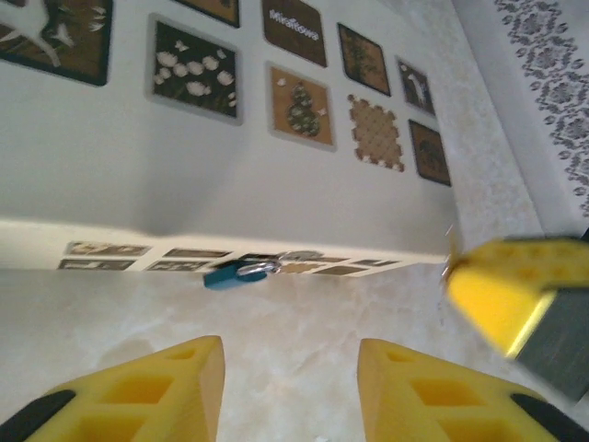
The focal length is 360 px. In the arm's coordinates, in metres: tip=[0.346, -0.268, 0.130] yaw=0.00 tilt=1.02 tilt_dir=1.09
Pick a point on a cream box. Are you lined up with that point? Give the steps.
Cream box: at (138, 175)
Spot straight below the gripper: (234, 359)
Gap right in the image ~ -0.039 m
Gap up in the image ~ 0.054 m
Image right, in the arm's axes = (cos(yaw), sin(yaw)) = (cos(0.00), sin(0.00)) = (1.000, 0.000)
Image up, in the arm's axes = (-sin(yaw), cos(yaw)) = (0.000, 1.000)
Move = gap right * image right + gap up * image up = -0.039 * (1.000, 0.000) + 0.054 * (0.000, 1.000) = (-0.039, 0.054) m
Goal = tip + move = (0.346, -0.268) + (-0.039, 0.054) = (0.307, -0.214) m
Distance to move = sqrt((-0.039)**2 + 0.054**2) = 0.067 m
Lined up (within 0.02 m)? 0.067 >= 0.02, so no
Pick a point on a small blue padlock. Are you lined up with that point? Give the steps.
Small blue padlock: at (230, 274)
Spot straight below the gripper: (234, 359)
Gap right in the image ~ 0.019 m
Gap up in the image ~ 0.041 m
Image right, in the arm's axes = (cos(yaw), sin(yaw)) = (cos(0.00), sin(0.00)) = (1.000, 0.000)
Image up, in the arm's axes = (-sin(yaw), cos(yaw)) = (0.000, 1.000)
Move = gap right * image right + gap up * image up = 0.019 * (1.000, 0.000) + 0.041 * (0.000, 1.000) = (0.019, 0.041) m
Goal = tip + move = (0.346, -0.268) + (0.019, 0.041) = (0.365, -0.227) m
Distance to move = sqrt(0.019**2 + 0.041**2) = 0.045 m
Lined up (within 0.02 m)? 0.045 >= 0.02, so no
